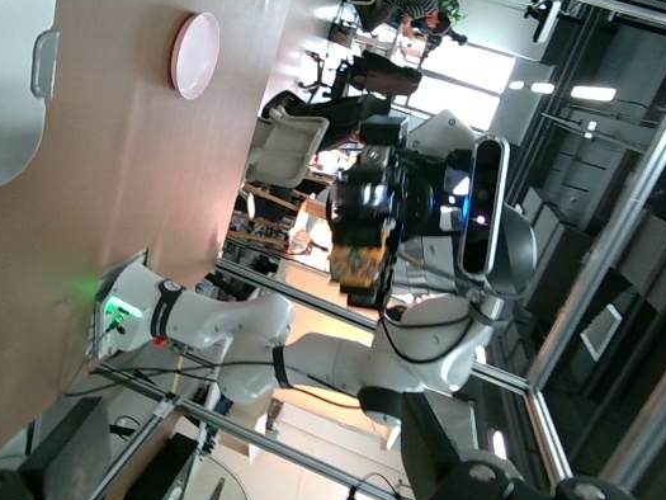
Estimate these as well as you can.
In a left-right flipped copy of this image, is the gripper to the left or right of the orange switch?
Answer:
right
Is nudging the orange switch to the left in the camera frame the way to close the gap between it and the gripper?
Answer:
yes
